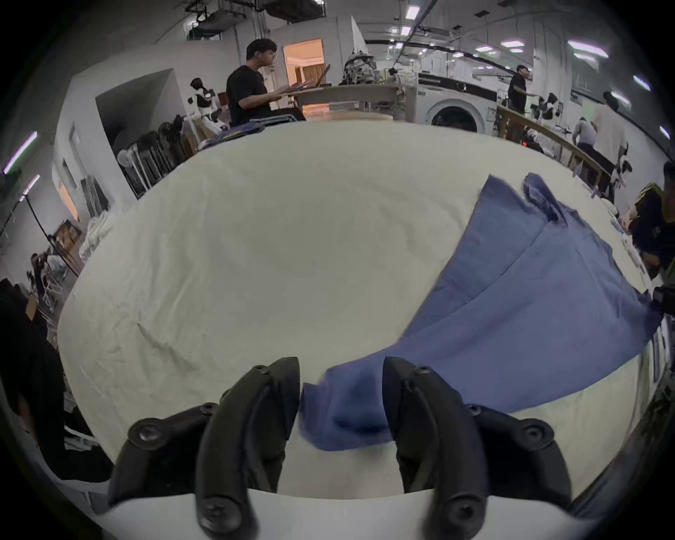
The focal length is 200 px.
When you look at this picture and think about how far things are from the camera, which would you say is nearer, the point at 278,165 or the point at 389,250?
The point at 389,250, by the look of it.
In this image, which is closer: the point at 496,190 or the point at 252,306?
Going with the point at 252,306.
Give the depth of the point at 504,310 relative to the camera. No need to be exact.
Somewhere near 16 cm.
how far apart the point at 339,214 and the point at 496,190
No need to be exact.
Straight line: 28 cm.
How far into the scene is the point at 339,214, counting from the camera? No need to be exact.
Its depth is about 25 cm.
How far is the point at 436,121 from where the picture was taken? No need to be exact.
101 cm or so.
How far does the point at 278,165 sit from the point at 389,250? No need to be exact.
Close to 32 cm.
